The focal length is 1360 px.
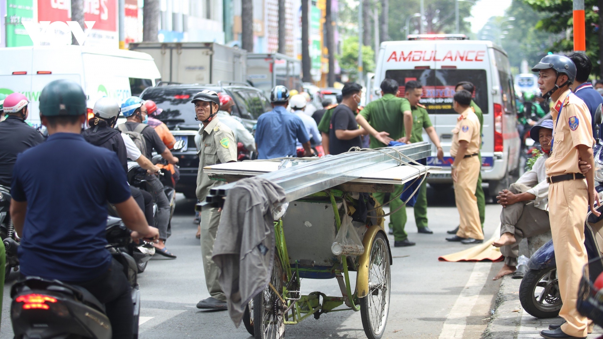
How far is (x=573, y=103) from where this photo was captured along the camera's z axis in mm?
8406

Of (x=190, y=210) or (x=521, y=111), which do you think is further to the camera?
(x=521, y=111)

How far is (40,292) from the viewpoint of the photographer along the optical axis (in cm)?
548

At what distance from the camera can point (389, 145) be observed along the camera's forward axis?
50.5 feet

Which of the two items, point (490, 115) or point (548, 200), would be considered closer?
point (548, 200)

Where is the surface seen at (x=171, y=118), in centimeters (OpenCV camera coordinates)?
(-201, -78, 2102)

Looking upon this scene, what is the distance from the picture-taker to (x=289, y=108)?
92.6 ft

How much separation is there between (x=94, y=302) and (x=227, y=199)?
2.82 feet

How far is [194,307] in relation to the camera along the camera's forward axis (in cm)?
1146

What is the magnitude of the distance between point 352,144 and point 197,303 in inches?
218

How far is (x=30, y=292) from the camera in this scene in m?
5.49

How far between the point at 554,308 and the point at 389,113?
7114mm

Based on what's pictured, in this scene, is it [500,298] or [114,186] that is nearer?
[114,186]

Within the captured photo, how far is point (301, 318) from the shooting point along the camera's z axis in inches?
351

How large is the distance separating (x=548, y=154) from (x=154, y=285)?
3.99 m

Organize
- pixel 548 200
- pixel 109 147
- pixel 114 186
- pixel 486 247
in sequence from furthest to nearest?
pixel 486 247
pixel 109 147
pixel 548 200
pixel 114 186

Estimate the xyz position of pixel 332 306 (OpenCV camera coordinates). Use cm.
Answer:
(22, 94, 937)

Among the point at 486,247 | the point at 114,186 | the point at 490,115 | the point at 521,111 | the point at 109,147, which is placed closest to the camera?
the point at 114,186

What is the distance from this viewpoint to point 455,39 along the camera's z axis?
74.4 feet

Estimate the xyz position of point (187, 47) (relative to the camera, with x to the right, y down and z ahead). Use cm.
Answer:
(-318, -341, 3797)

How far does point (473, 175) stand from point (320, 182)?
32.2 feet

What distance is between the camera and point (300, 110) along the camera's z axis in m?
22.1

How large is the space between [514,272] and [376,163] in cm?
374
